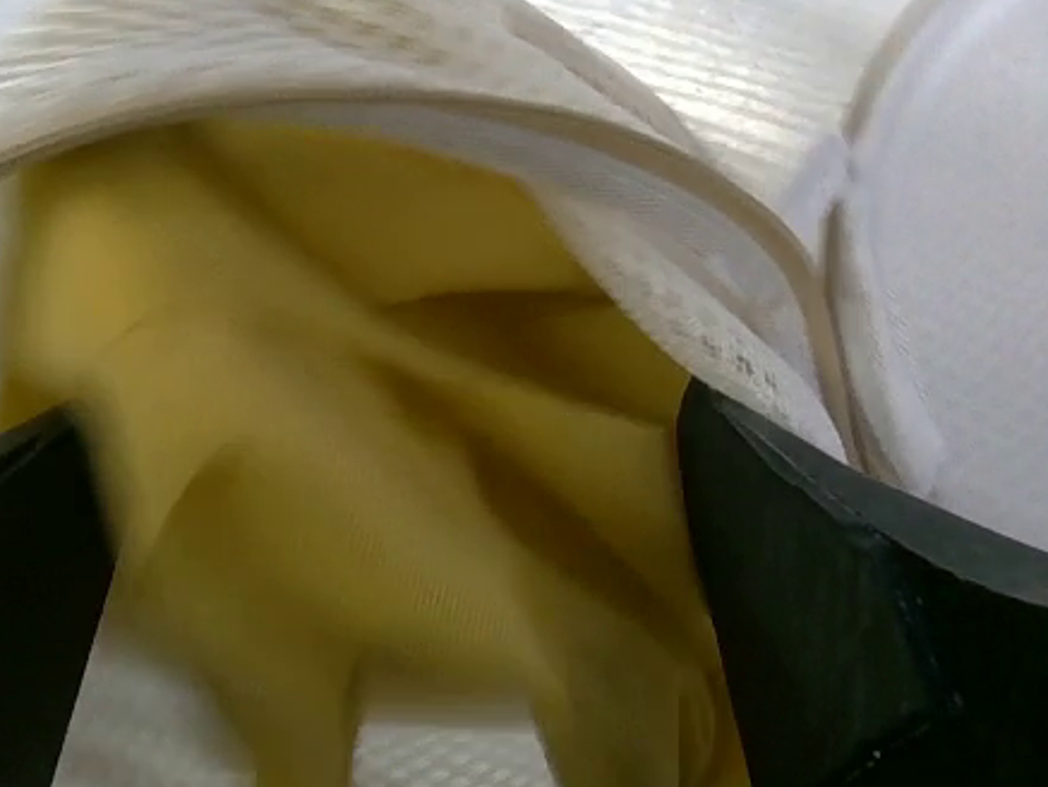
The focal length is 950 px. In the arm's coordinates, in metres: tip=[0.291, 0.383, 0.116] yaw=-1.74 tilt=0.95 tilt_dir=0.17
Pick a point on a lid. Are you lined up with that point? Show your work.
Lid: pixel (1008, 231)
Going straight down, the gripper lands at: (405, 409)
Offset right in the picture ≈ 0.093 m
Offset up in the picture ≈ 0.033 m
Picture right, in the arm's axes = (cos(yaw), sin(yaw)) = (cos(-1.74), sin(-1.74)) = (-0.168, -0.986)
Picture up, in the arm's axes = (-sin(yaw), cos(yaw)) = (0.986, -0.168)
Move = offset right · picture right + offset up · picture up = 0.093 · (-0.168, -0.986) + 0.033 · (0.986, -0.168) = (0.017, -0.097) m
New position = tip + move = (0.291, 0.383) + (0.017, -0.097) = (0.308, 0.286) m
Distance to move = √(0.017² + (-0.097)²) = 0.098 m
Lined up (within 0.02 m)? 0.098 ≥ 0.02, so no
